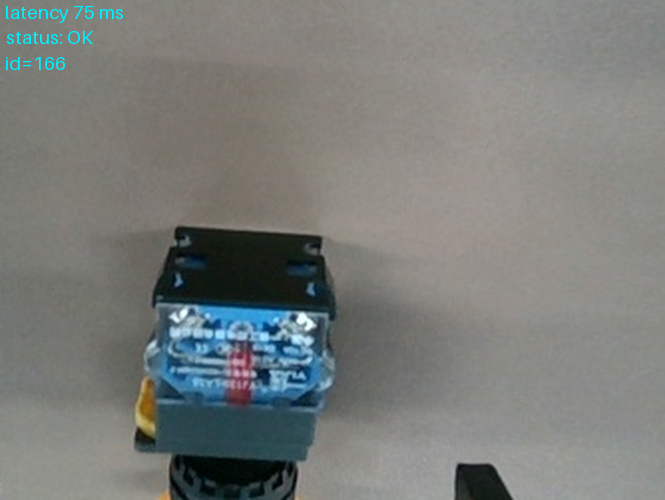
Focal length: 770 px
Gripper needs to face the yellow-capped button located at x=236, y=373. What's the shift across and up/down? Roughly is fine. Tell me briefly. Shift 0 in right and 1 in up.
